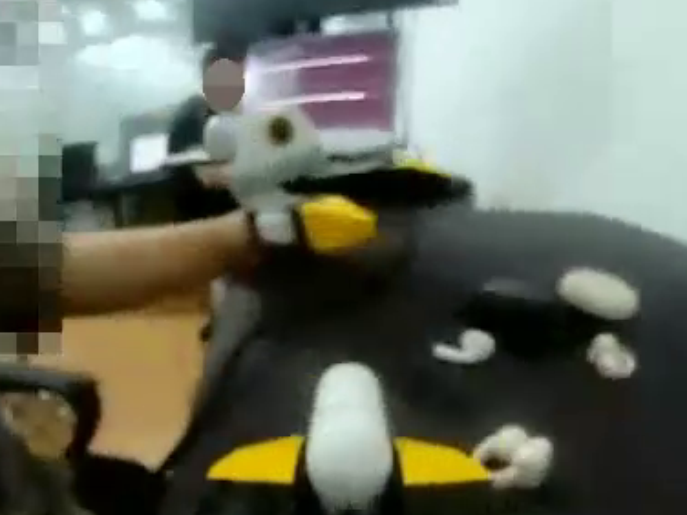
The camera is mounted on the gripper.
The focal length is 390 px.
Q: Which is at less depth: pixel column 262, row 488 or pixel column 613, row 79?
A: Pixel column 262, row 488
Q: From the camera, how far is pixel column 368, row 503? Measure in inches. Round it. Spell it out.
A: Three inches
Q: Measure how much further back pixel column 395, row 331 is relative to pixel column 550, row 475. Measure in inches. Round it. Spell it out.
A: Five inches
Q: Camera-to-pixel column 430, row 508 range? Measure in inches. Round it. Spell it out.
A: Three inches
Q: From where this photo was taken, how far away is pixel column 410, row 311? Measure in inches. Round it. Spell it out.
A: Ten inches
